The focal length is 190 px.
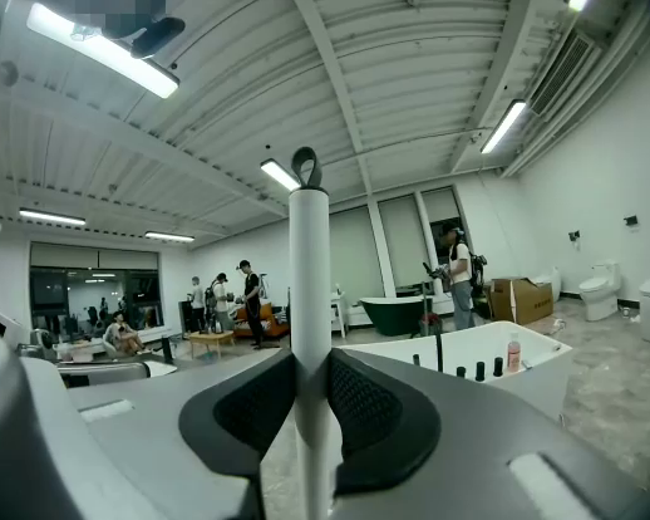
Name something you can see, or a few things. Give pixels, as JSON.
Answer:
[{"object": "pole", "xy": [308, 254]}, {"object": "white bathtub", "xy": [501, 359]}]

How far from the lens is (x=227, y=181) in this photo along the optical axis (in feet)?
7.726

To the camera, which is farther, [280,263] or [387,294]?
[280,263]

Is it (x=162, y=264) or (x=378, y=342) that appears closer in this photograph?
(x=378, y=342)

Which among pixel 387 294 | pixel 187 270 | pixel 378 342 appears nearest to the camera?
pixel 378 342

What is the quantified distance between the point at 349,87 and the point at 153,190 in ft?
9.800

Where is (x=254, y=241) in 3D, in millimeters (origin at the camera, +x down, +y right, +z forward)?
(-441, -1735, 4425)

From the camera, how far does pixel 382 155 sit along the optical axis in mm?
2627

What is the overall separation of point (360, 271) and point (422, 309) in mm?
1397

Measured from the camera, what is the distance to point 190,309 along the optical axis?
4.486 metres

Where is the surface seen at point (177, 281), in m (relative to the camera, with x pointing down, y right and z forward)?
(0.655, -4.133, 4.456)

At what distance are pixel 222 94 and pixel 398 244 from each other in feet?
11.626

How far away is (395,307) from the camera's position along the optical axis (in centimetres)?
284.4

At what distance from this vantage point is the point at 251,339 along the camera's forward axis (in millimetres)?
3587

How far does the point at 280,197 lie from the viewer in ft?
11.411

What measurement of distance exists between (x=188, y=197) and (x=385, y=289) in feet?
12.807

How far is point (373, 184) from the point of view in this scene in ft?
11.466

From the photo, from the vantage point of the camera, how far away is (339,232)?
3.963 m
